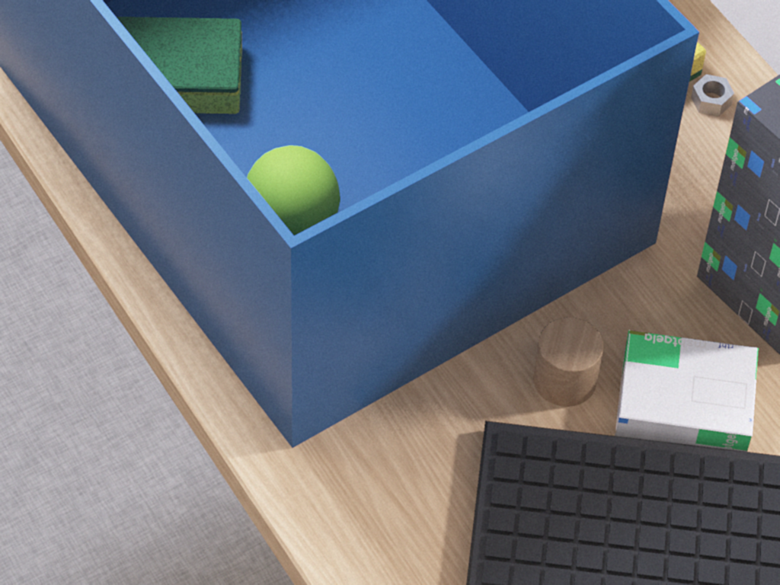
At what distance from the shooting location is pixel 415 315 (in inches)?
59.40

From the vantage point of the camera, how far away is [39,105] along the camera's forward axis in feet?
5.49

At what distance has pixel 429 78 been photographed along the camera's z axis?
1718 mm

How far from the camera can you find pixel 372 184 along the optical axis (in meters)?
1.66

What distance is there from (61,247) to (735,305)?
0.98 meters

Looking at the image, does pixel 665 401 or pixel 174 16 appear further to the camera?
pixel 174 16

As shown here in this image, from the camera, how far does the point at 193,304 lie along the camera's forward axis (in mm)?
1578

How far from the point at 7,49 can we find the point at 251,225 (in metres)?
0.36

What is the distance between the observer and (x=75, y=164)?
1.67m

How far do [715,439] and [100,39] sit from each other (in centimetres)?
46.8

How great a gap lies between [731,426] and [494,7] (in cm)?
35.2

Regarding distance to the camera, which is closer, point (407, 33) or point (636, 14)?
point (636, 14)

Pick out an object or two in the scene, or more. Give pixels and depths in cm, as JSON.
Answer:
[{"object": "box", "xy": [687, 391], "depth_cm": 154.1}]

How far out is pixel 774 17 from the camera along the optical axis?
2.21 meters

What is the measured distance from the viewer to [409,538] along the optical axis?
1.50m

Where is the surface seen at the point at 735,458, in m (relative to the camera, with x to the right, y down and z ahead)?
(0.222, 0.107, 1.525)

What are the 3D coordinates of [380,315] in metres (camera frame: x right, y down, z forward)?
(-0.006, 0.014, 1.481)

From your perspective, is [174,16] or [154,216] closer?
[154,216]
